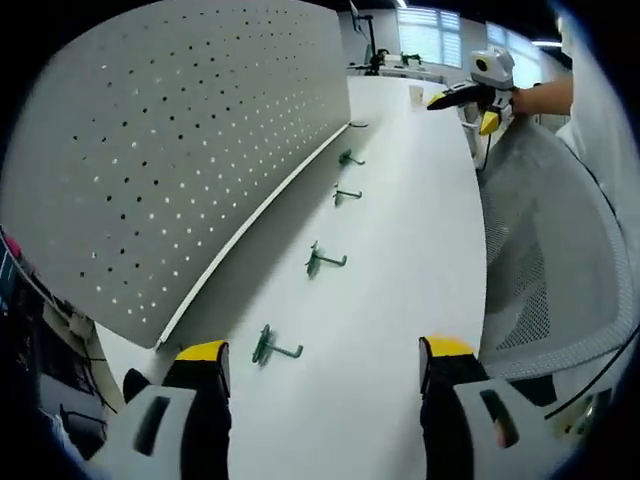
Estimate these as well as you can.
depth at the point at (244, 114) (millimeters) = 241
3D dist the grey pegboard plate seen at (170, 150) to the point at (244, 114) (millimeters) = 121
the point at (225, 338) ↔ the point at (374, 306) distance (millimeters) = 175
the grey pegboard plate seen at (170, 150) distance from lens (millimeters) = 168
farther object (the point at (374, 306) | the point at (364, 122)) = point at (364, 122)
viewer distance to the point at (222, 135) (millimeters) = 224
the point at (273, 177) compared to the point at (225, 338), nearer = point at (225, 338)
